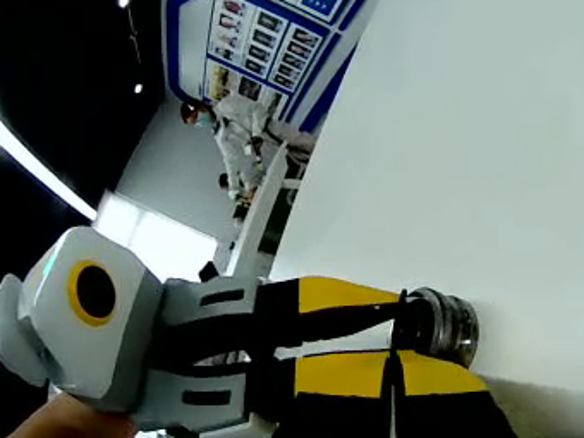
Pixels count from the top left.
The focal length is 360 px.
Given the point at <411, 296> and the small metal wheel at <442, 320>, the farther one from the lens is the point at <411, 296>.
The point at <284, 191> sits 221 centimeters from the camera.
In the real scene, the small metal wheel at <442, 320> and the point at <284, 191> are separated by 210 centimeters, point to point.
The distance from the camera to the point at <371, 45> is 65 centimeters.
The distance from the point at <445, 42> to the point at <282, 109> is 385 centimeters.
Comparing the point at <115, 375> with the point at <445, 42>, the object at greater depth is the point at <445, 42>.
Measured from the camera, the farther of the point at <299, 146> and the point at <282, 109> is the point at <282, 109>.
